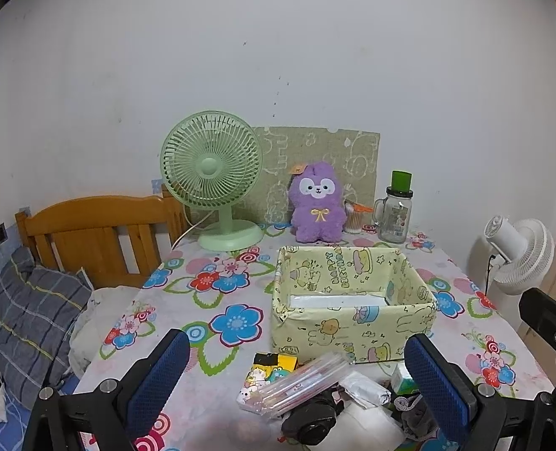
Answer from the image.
Query: What's the z-distance of the surface at <436, 164> from the camera?
Result: The camera is 27.2 inches from the surface at <436, 164>.
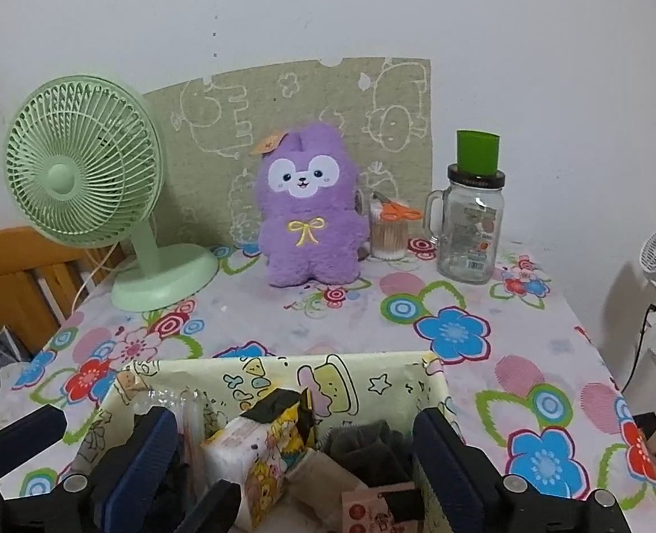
Query: What's the z-distance of the surface at <270, 298> from the camera?
Result: The camera is 16.6 inches from the surface at <270, 298>.
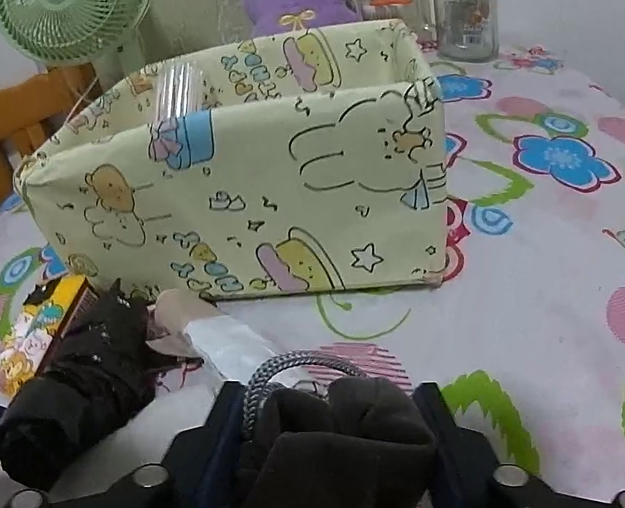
Query: What's the z-distance of the surface at <155, 301> from the camera?
Result: The camera is 7.6 inches from the surface at <155, 301>.
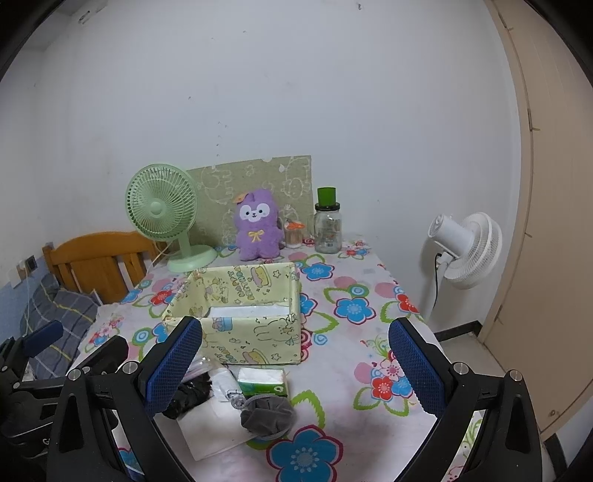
Query: What's the z-distance of the surface at <267, 408> from the camera?
Result: The camera is 7.8 inches from the surface at <267, 408>.
